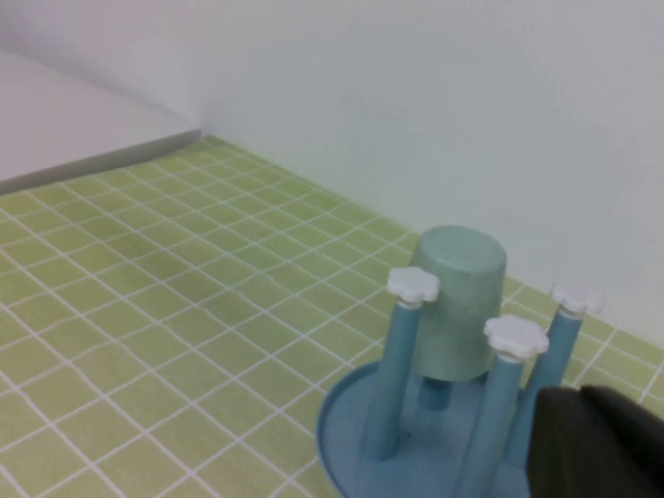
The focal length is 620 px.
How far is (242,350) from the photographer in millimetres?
521

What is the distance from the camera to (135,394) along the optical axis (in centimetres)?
46.6

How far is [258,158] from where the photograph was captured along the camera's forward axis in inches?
34.19

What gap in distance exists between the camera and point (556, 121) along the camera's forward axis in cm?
57.3

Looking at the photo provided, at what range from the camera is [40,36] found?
3.868ft

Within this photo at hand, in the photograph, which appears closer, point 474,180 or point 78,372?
point 78,372

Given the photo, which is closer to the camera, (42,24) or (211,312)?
(211,312)

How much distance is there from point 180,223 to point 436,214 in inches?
11.24

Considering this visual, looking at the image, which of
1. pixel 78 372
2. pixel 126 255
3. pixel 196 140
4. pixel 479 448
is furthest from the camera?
pixel 196 140

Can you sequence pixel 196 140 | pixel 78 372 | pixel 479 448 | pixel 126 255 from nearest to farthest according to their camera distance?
pixel 479 448 → pixel 78 372 → pixel 126 255 → pixel 196 140

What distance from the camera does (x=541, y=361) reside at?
0.390 m

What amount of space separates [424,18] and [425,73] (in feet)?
0.173

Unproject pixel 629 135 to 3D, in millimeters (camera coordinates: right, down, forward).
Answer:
(258, -104, 535)

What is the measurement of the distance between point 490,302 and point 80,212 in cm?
48.1

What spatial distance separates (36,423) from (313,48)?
0.512 metres

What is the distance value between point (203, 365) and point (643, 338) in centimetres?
40.1

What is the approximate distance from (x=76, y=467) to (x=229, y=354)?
14.8 centimetres

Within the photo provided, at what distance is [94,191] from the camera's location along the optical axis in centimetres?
73.9

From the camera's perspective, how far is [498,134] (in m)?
0.617

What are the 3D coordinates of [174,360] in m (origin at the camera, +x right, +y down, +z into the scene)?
(-0.119, 0.082, 0.503)

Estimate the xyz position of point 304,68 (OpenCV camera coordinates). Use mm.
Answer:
(-24, -231, 767)

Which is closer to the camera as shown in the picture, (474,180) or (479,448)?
(479,448)

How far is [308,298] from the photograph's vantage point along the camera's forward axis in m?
0.598
